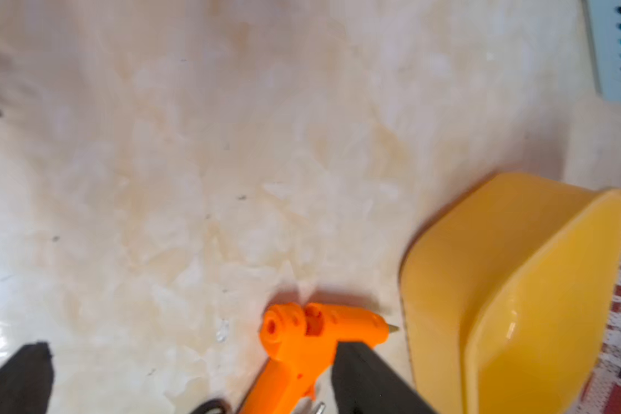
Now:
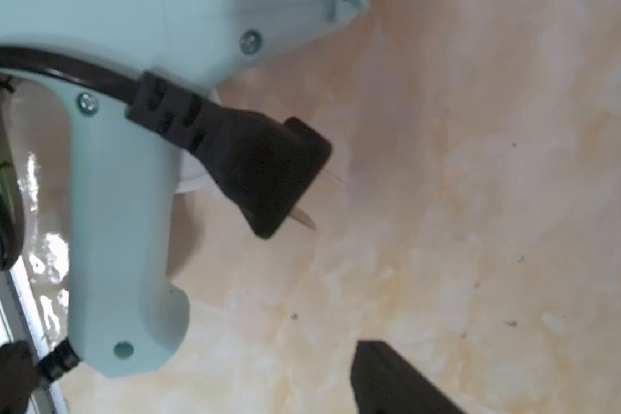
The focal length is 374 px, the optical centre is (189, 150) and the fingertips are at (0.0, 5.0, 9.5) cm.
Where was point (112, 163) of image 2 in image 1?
out of view
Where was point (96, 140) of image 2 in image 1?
out of view
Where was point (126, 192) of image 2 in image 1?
out of view
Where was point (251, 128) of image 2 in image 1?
out of view
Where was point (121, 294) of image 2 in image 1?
out of view
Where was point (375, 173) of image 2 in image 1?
[77, 105]
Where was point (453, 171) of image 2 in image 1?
[142, 90]
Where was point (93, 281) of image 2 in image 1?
out of view
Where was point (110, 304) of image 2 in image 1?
out of view
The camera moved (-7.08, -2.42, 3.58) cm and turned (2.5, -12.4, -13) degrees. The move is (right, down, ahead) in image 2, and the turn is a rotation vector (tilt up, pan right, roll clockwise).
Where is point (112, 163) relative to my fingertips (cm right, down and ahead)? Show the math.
Match in image 1: out of view, so can't triangulate
Estimated depth ≈ 8.6 cm
Right of the camera = (x − centre x) × depth ÷ focal length = (112 − 189) × 8.6 ÷ 374 = -1.8 cm
Down from the camera = (y − centre y) × depth ÷ focal length = (163 − 150) × 8.6 ÷ 374 = 0.3 cm
Offset = (right, down, depth) − fingertips = (-1.8, 0.3, 8.6) − (0.0, 5.0, 9.5) = (-1.8, -4.7, -0.9) cm
Between the fingers? no
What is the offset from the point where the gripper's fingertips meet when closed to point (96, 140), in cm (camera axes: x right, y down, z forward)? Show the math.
Match in image 1: out of view, so can't triangulate
Estimated depth ≈ 8.4 cm
Right of the camera = (x − centre x) × depth ÷ focal length = (96 − 189) × 8.4 ÷ 374 = -2.1 cm
Down from the camera = (y − centre y) × depth ÷ focal length = (140 − 150) × 8.4 ÷ 374 = -0.2 cm
Offset = (right, down, depth) − fingertips = (-2.1, -0.2, 8.4) − (0.0, 5.0, 9.5) = (-2.1, -5.2, -1.1) cm
Between the fingers? no
